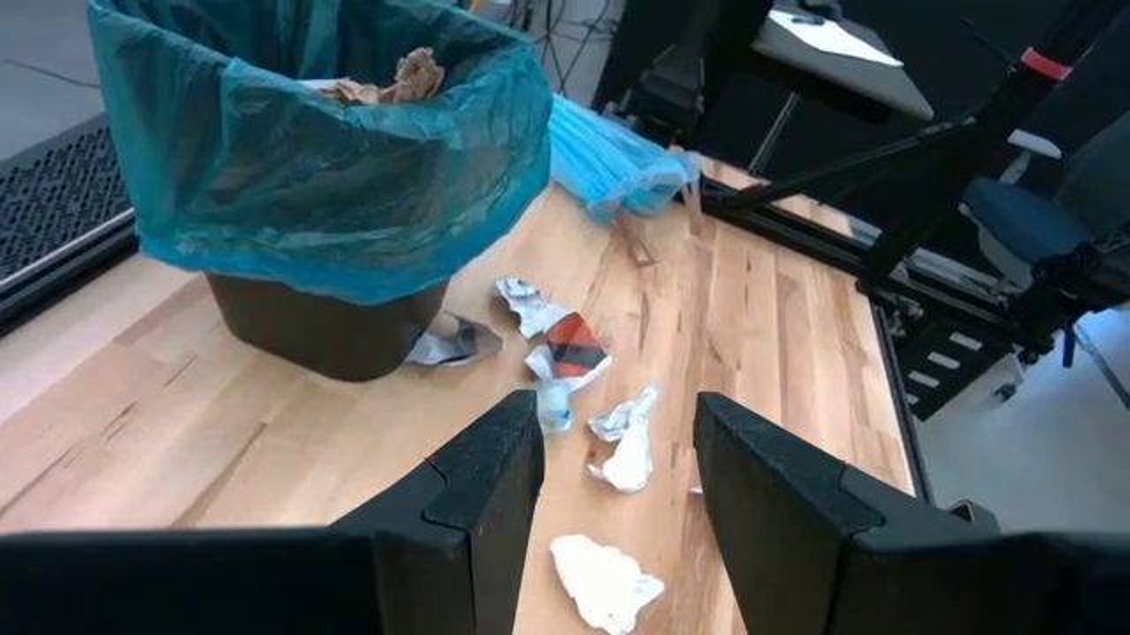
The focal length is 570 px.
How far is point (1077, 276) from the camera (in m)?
0.75
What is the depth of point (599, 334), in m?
0.57
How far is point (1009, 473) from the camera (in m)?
1.99
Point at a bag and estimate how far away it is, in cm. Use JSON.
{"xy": [613, 168], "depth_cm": 69.6}
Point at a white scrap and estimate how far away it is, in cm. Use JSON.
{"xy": [606, 581], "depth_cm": 38.1}
